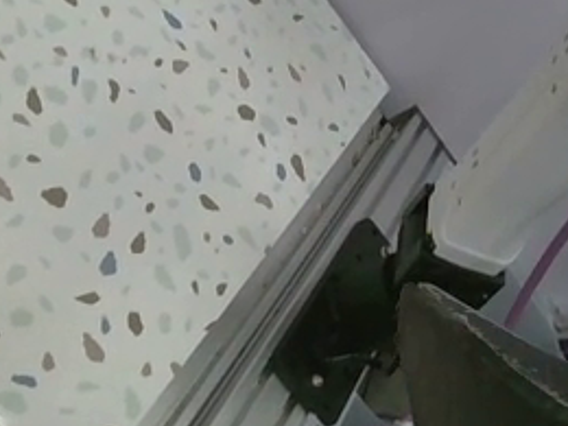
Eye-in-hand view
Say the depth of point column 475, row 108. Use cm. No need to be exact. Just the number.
90
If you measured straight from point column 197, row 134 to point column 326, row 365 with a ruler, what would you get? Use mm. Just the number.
204
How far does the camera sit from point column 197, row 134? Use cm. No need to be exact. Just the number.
67
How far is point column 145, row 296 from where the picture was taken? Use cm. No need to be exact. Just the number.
58
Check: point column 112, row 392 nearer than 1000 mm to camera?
yes
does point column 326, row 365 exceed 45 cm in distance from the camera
yes
